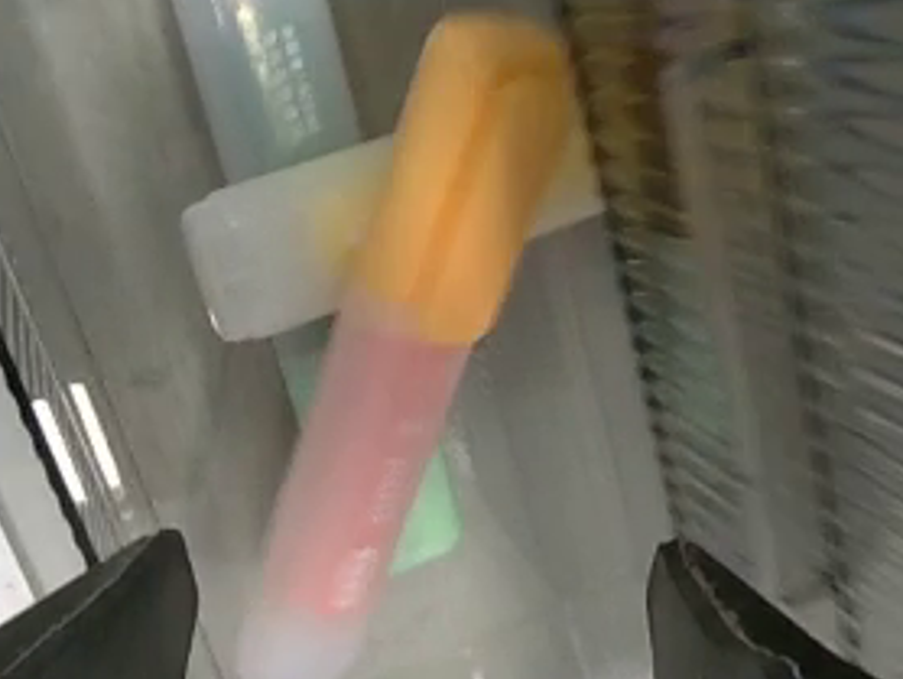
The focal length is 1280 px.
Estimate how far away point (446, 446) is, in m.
0.26
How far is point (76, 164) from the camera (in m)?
0.21
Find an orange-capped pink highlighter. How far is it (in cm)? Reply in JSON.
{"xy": [488, 105], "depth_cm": 17.8}
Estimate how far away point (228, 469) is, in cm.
24.1
